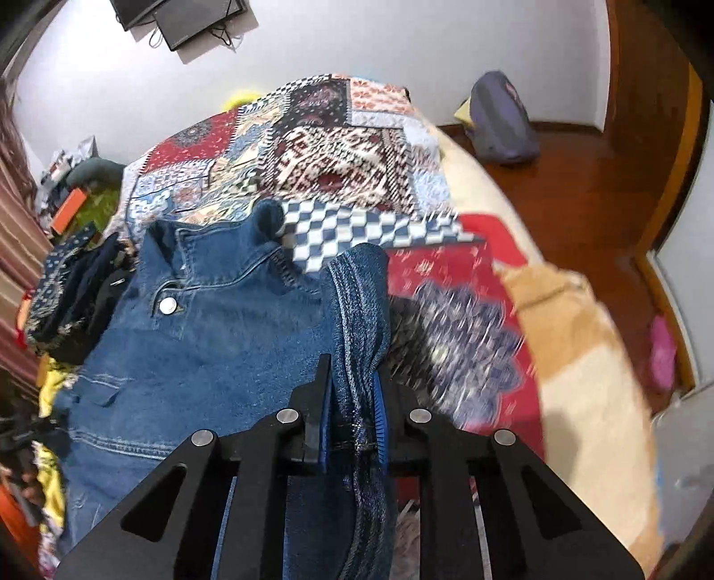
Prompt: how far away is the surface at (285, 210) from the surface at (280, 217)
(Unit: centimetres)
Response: 3.3 centimetres

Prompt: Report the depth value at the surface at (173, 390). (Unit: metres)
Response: 0.176 metres

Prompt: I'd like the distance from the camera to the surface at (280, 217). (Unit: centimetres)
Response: 26.1 centimetres

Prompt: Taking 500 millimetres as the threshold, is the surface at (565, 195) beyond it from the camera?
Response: Yep

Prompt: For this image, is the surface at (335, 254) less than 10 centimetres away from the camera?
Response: Nope

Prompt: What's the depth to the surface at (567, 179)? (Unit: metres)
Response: 0.856 metres

